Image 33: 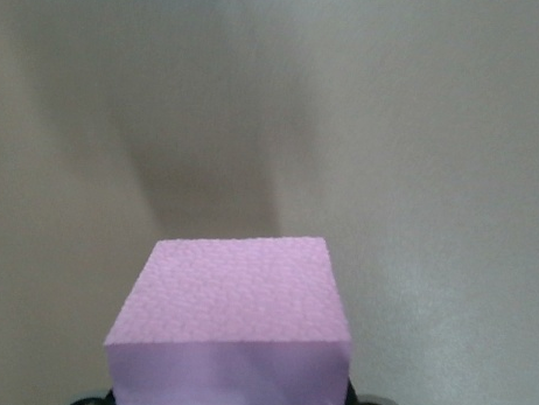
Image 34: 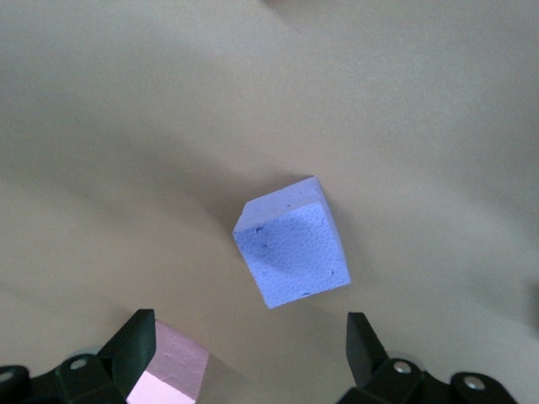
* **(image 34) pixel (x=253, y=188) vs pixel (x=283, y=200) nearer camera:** pixel (x=283, y=200)
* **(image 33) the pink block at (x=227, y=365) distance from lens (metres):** 0.106
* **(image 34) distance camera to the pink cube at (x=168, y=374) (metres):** 0.259
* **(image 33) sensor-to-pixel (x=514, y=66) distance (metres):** 0.220
